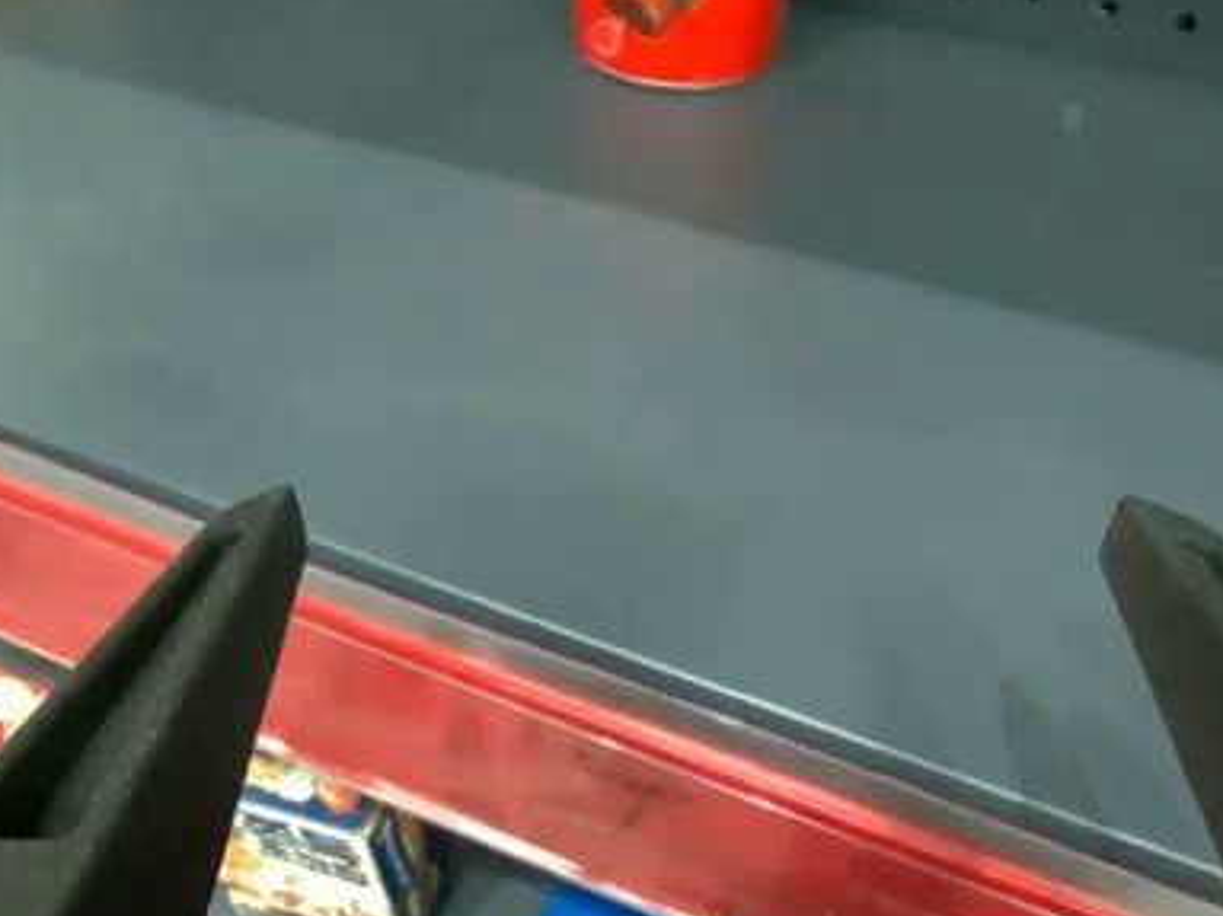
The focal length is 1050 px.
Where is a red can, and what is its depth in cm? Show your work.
Pixel: (665, 46)
Endpoints: (579, 36), (780, 36)
Size in the image = 780 − 579 = 201 px
Physical size ≈ 5.9 cm
Distance = focal length × physical size ÷ size in the image = 1050 × 5.9 ÷ 201 = 30.8 cm
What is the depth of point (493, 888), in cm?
51.6
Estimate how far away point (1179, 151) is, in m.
0.28
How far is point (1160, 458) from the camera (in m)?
0.20
